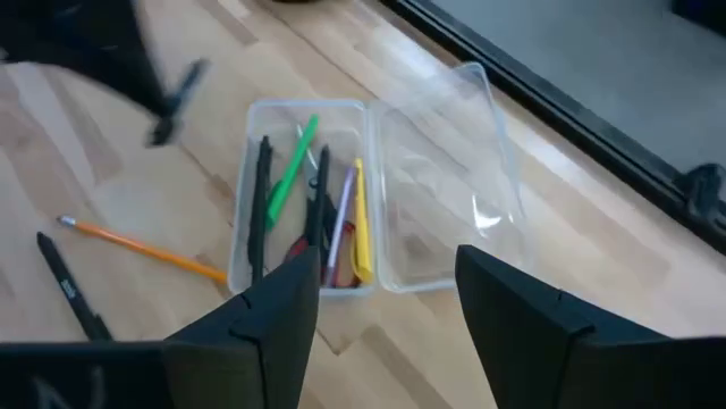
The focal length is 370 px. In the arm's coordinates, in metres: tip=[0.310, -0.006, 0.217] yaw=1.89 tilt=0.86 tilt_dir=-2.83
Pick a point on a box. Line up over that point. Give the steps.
Box: at (427, 138)
Where the gripper would land: (371, 358)
Gap right in the image: about 0.068 m
Gap up in the image: about 0.241 m
Image right, in the arm's axes = (cos(yaw), sin(yaw)) = (cos(1.89), sin(1.89)) = (-0.314, 0.949)
Image up, in the arm's axes = (-sin(yaw), cos(yaw)) = (-0.949, -0.314)
Move = gap right * image right + gap up * image up = 0.068 * (-0.314, 0.949) + 0.241 * (-0.949, -0.314) = (-0.250, -0.011) m
New position = tip + move = (0.310, -0.006) + (-0.250, -0.011) = (0.060, -0.017) m
Length of the move = sqrt((-0.250)^2 + (-0.011)^2) = 0.250 m
Lined up already (within 0.02 m)? 0.250 >= 0.02, so no
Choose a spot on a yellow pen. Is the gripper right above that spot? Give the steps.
Yellow pen: at (364, 270)
Where the gripper would land: (371, 358)
Gap right in the image: about -0.007 m
Gap up in the image: about 0.070 m
Image right, in the arm's axes = (cos(yaw), sin(yaw)) = (cos(1.89), sin(1.89)) = (-0.314, 0.949)
Image up, in the arm's axes = (-sin(yaw), cos(yaw)) = (-0.949, -0.314)
Move = gap right * image right + gap up * image up = -0.007 * (-0.314, 0.949) + 0.070 * (-0.949, -0.314) = (-0.064, -0.029) m
New position = tip + move = (0.310, -0.006) + (-0.064, -0.029) = (0.246, -0.035) m
Length of the move = sqrt((-0.064)^2 + (-0.029)^2) = 0.070 m
Lined up (within 0.02 m)? 0.070 >= 0.02, so no
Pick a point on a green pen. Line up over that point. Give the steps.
Green pen: at (280, 189)
Where the gripper would land: (371, 358)
Gap right in the image: about -0.090 m
Gap up in the image: about 0.157 m
Image right, in the arm's axes = (cos(yaw), sin(yaw)) = (cos(1.89), sin(1.89)) = (-0.314, 0.949)
Image up, in the arm's axes = (-sin(yaw), cos(yaw)) = (-0.949, -0.314)
Move = gap right * image right + gap up * image up = -0.090 * (-0.314, 0.949) + 0.157 * (-0.949, -0.314) = (-0.121, -0.135) m
New position = tip + move = (0.310, -0.006) + (-0.121, -0.135) = (0.189, -0.141) m
Length of the move = sqrt((-0.121)^2 + (-0.135)^2) = 0.181 m
Lined up already (within 0.02 m)? 0.181 >= 0.02, so no
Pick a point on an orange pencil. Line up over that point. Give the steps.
Orange pencil: at (66, 220)
Where the gripper would land: (371, 358)
Gap right in the image: about -0.292 m
Gap up in the image: about 0.118 m
Image right, in the arm's axes = (cos(yaw), sin(yaw)) = (cos(1.89), sin(1.89)) = (-0.314, 0.949)
Image up, in the arm's axes = (-sin(yaw), cos(yaw)) = (-0.949, -0.314)
Move = gap right * image right + gap up * image up = -0.292 * (-0.314, 0.949) + 0.118 * (-0.949, -0.314) = (-0.020, -0.314) m
New position = tip + move = (0.310, -0.006) + (-0.020, -0.314) = (0.290, -0.320) m
Length of the move = sqrt((-0.020)^2 + (-0.314)^2) = 0.315 m
Lined up already (within 0.02 m)? 0.315 >= 0.02, so no
